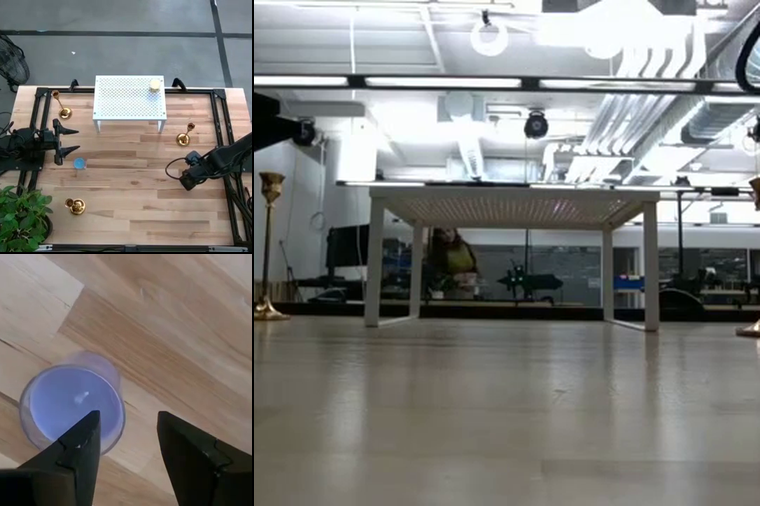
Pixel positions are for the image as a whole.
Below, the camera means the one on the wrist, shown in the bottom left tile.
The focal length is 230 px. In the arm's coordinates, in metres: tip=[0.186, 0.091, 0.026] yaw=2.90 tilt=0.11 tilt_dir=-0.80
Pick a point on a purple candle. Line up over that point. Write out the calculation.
Purple candle: pixel (73, 411)
Spot straight below the gripper: (133, 390)
Offset right in the image ≈ -0.033 m
Offset up in the image ≈ -0.003 m
Image right, in the arm's axes = (cos(yaw), sin(yaw)) = (cos(2.90), sin(2.90)) = (-0.971, 0.239)
Image up, in the arm's axes = (-sin(yaw), cos(yaw)) = (-0.239, -0.971)
Move = offset right * image right + offset up * image up = -0.033 * (-0.971, 0.239) + (-0.003) * (-0.239, -0.971) = (0.033, -0.005) m
New position = tip + move = (0.186, 0.091) + (0.033, -0.005) = (0.219, 0.086) m
Distance to move = sqrt(0.033^2 + (-0.005)^2) = 0.033 m
Lined up before moving (within 0.02 m)? 0.033 >= 0.02, so no
